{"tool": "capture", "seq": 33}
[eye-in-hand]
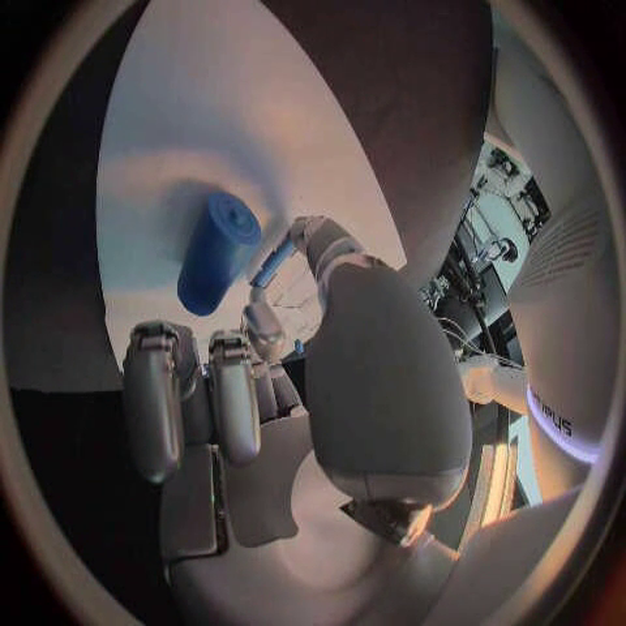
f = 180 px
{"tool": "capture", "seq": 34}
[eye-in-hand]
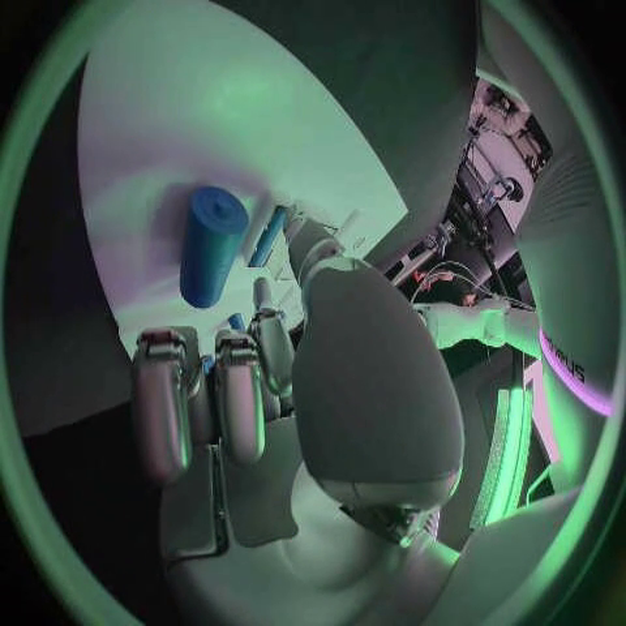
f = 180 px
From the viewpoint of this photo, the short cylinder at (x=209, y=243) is 7.8 cm away.
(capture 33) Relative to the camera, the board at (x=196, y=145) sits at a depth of 5.8 cm.
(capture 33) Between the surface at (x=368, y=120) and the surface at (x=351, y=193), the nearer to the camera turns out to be the surface at (x=368, y=120).
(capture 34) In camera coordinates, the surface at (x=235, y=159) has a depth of 8.0 cm.
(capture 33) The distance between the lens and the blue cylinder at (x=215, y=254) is 7.9 cm.
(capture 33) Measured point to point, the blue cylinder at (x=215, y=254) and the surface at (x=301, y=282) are 12.0 cm apart.
